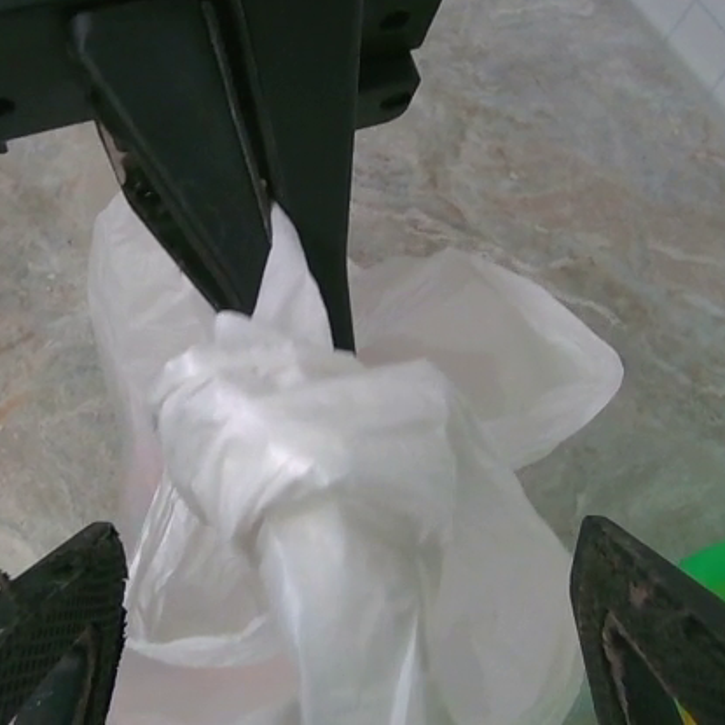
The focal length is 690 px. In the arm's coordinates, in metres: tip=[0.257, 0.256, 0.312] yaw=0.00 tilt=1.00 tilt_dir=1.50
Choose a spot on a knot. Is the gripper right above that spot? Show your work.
Knot: pixel (294, 435)
Going straight down, the gripper lands at: (283, 675)
Gap right in the picture ≈ -0.008 m
Gap up in the picture ≈ 0.014 m
Picture right, in the arm's axes = (cos(yaw), sin(yaw)) = (cos(0.00), sin(0.00)) = (1.000, 0.000)
Picture up, in the arm's axes = (-sin(yaw), cos(yaw)) = (0.000, 1.000)
Move = gap right × picture right + gap up × picture up = -0.008 × (1.000, 0.000) + 0.014 × (0.000, 1.000) = (-0.008, 0.014) m
Goal = tip + move = (0.257, 0.256) + (-0.008, 0.014) = (0.249, 0.270) m
Distance to move = √((-0.008)² + 0.014²) = 0.016 m
Lined up (within 0.02 m)? 0.016 < 0.02, so yes
